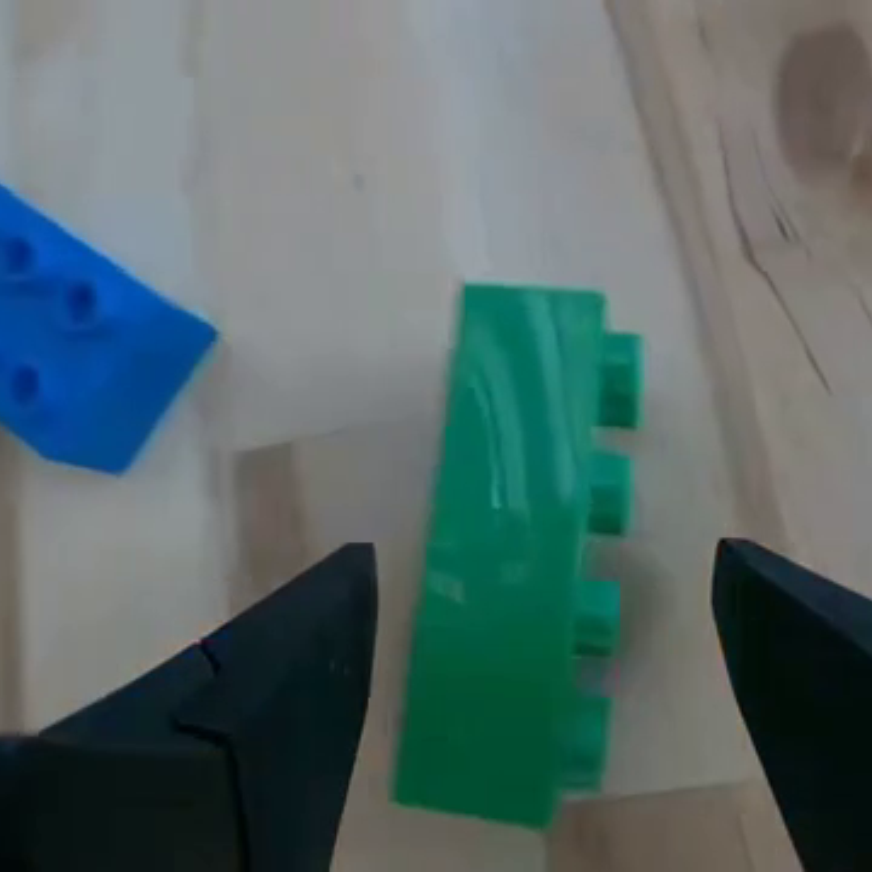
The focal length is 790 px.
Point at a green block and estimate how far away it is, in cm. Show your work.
Pixel: (524, 546)
Edges: (493, 816), (558, 290)
Apparent size = sqrt((558 - 493)**2 + (816 - 290)**2) = 530 px
Real size ~ 6.6 cm
Depth = focal length * real size / apparent size = 790 * 6.6 / 530 = 9.8 cm
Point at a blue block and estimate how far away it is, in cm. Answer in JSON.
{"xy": [8, 306], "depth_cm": 12.8}
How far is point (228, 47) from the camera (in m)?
0.16
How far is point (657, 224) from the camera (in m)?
0.13
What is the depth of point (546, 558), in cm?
9.7
